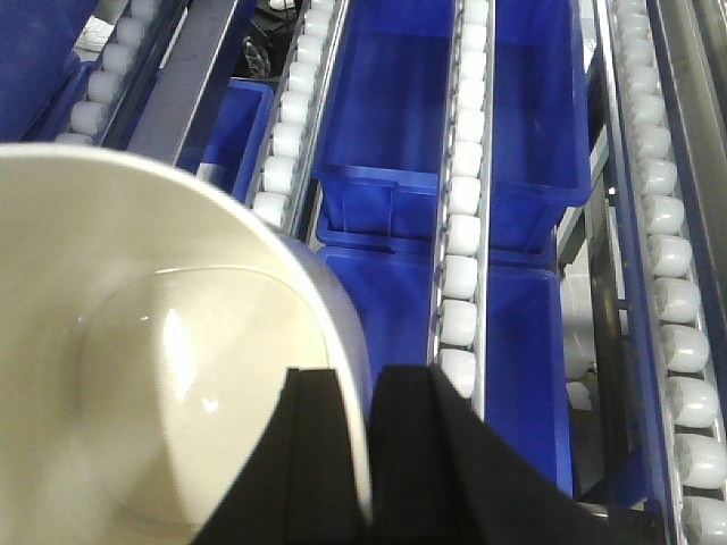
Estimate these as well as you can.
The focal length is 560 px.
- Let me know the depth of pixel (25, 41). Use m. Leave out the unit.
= 0.474
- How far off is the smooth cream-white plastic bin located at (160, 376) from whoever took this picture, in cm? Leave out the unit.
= 17.5
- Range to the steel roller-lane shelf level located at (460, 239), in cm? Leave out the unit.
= 41.0
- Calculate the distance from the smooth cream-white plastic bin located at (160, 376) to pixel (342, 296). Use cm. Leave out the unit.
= 8.0
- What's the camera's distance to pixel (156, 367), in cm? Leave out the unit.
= 17.5
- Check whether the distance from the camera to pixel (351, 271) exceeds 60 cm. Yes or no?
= Yes.
